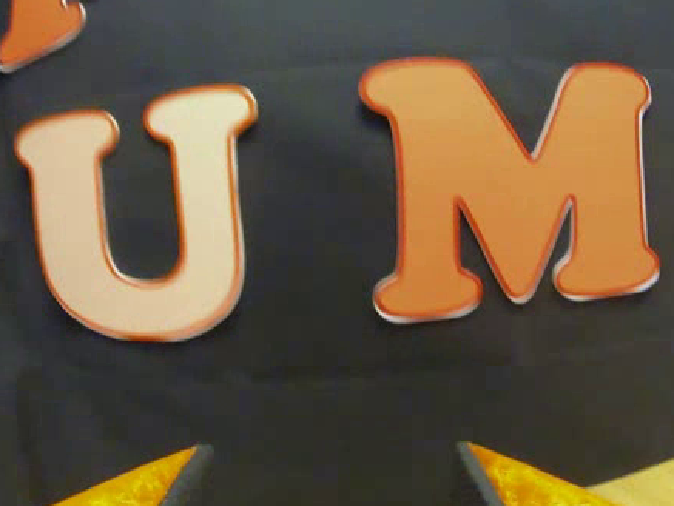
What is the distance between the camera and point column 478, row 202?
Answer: 21 inches
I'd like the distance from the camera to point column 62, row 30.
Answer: 20 inches
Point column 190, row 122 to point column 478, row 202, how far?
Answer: 13 inches
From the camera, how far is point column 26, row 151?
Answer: 21 inches
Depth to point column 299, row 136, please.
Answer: 21 inches
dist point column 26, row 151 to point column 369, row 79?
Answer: 17 inches
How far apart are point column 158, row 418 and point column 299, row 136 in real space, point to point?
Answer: 17 inches
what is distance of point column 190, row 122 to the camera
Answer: 21 inches
